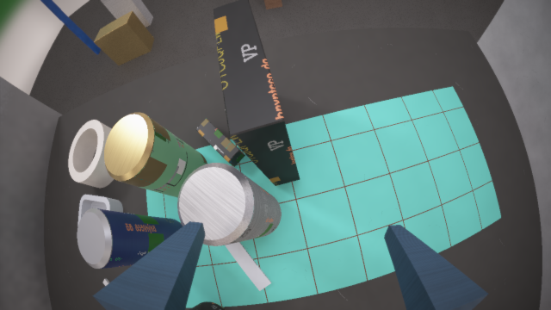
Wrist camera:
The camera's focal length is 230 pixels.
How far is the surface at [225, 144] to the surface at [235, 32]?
14.7 centimeters
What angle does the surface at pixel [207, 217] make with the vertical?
90°
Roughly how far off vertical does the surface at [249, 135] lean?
1°
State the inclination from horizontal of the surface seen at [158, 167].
90°
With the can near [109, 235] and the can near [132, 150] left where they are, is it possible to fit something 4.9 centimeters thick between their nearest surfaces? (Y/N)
N
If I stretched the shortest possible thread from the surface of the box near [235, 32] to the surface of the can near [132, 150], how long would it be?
7.7 centimeters
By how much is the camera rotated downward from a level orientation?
71°
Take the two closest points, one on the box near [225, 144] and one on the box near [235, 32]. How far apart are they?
2.8 centimeters
